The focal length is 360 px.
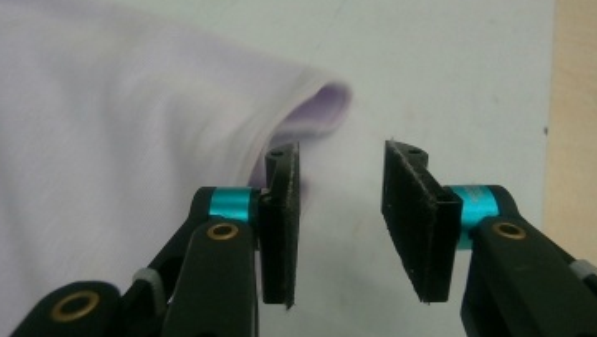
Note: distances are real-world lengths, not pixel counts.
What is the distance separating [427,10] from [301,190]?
0.487ft

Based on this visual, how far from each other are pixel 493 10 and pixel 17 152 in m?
0.280

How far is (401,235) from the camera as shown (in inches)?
3.58

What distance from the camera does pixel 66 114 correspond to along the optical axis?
195mm

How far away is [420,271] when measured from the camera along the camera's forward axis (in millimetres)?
80

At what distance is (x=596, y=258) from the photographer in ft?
0.493

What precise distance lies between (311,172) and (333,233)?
31 millimetres

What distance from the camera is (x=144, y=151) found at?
177mm

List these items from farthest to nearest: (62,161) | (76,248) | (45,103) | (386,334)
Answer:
1. (45,103)
2. (62,161)
3. (76,248)
4. (386,334)

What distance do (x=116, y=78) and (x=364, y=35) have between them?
147 mm

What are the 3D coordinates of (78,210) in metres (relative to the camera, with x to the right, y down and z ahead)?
(-0.098, 0.019, 0.162)

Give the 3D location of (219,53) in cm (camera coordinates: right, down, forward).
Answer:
(-4.7, -6.8, 21.2)

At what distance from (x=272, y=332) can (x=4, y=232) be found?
126 millimetres

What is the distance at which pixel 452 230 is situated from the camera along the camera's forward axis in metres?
0.073

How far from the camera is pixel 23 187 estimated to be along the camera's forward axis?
171mm

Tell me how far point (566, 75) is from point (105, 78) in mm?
272

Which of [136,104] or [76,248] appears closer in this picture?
[76,248]

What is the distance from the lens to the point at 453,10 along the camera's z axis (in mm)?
219

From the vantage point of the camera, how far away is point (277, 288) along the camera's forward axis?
7.9cm

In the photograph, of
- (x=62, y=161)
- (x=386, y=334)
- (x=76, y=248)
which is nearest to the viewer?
(x=386, y=334)

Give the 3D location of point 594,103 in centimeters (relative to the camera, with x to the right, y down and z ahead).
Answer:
(16.7, -3.7, 19.7)

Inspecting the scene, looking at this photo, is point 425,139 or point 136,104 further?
point 136,104
